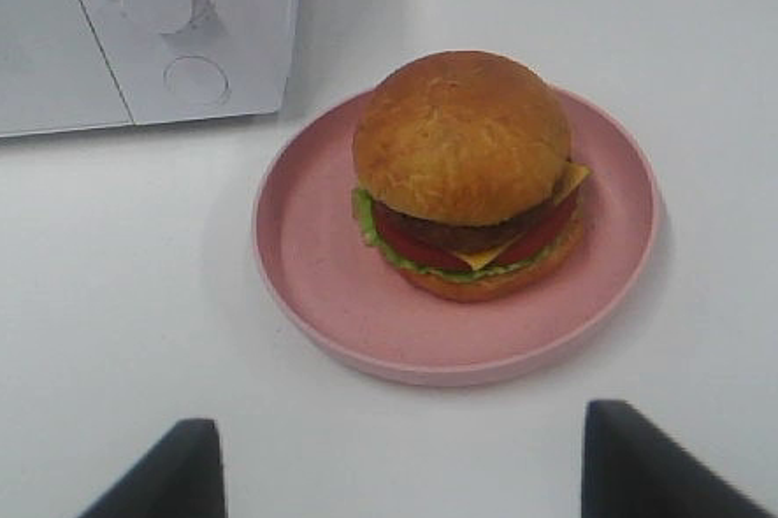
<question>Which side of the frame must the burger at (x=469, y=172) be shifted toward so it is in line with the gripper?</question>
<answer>Left.</answer>
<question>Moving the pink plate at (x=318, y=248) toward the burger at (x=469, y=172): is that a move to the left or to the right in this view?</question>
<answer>Right.</answer>
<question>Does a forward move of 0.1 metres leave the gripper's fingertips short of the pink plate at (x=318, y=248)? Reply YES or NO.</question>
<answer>YES.</answer>
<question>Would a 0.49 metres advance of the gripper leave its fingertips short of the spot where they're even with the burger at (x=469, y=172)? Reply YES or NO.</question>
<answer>NO.</answer>
